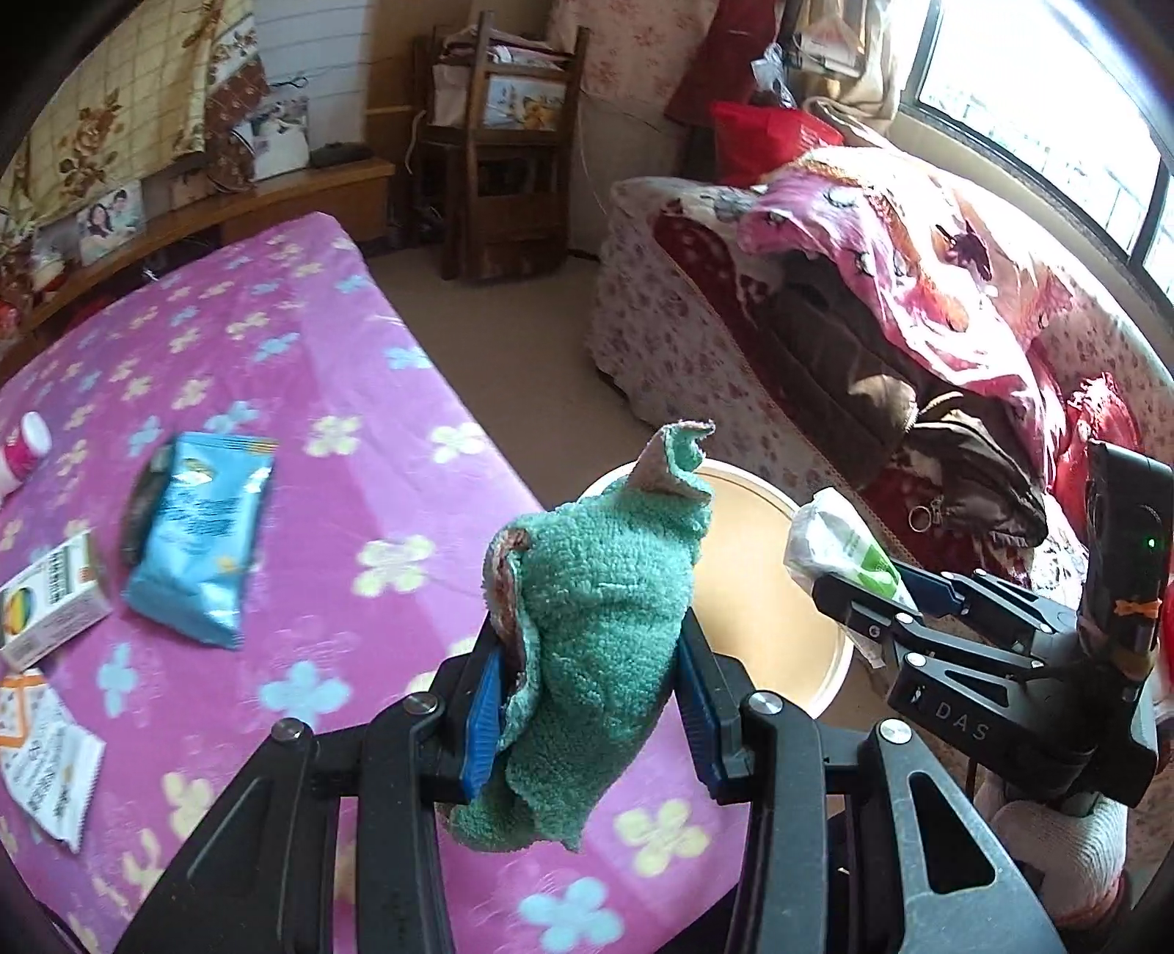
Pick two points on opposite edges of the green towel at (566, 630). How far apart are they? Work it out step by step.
Actual size ~ 4.4 cm
Edges: (490, 613), (674, 655)
Apparent size = sqrt((674 - 490)**2 + (655 - 613)**2) = 189 px
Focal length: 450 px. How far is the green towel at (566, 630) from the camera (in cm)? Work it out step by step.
Distance from the camera = focal length * actual size / apparent size = 450 * 4.4 / 189 = 10.5 cm
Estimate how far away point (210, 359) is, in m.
0.283
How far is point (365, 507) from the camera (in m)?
0.229
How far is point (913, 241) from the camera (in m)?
0.455
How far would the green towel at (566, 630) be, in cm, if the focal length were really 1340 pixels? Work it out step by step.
Distance from the camera = focal length * actual size / apparent size = 1340 * 4.4 / 189 = 31.2 cm
